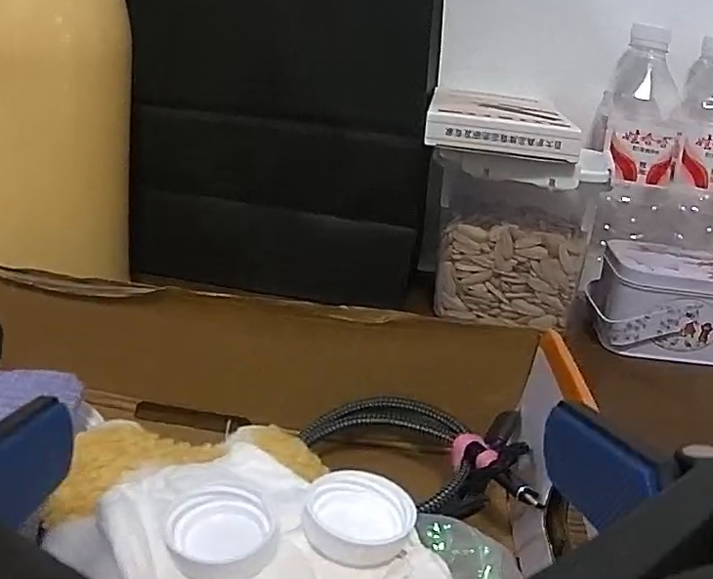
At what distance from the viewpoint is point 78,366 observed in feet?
1.133

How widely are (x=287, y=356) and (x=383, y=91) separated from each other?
217 mm

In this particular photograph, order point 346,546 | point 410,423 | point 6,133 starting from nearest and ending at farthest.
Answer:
1. point 346,546
2. point 410,423
3. point 6,133

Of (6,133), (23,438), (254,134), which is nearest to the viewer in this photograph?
(23,438)

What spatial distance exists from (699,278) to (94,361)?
381 millimetres

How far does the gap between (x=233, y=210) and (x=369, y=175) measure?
10.3 centimetres

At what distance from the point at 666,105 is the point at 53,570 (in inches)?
21.78

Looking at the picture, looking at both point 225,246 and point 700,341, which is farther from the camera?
point 225,246

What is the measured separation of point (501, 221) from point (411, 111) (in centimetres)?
9.4

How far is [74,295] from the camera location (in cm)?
33.1

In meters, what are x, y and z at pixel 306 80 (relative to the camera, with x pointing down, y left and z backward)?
(-0.142, 0.034, -0.480)

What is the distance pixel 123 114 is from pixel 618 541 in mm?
431

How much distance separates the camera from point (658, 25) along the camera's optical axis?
1.727 ft

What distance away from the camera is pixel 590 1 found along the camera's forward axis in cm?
53.0

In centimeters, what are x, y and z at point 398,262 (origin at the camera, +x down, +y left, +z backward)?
(-1.9, -2.9, -50.1)

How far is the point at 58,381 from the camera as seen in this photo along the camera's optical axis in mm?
257

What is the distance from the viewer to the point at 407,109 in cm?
46.8

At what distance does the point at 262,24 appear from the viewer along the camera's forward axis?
477 mm

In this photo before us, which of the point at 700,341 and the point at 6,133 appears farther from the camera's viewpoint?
the point at 700,341

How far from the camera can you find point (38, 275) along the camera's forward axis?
1.089 feet

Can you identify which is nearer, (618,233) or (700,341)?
(700,341)

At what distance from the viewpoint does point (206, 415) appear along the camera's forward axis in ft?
1.150

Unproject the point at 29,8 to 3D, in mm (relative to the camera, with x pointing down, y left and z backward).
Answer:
(-158, 185, -361)
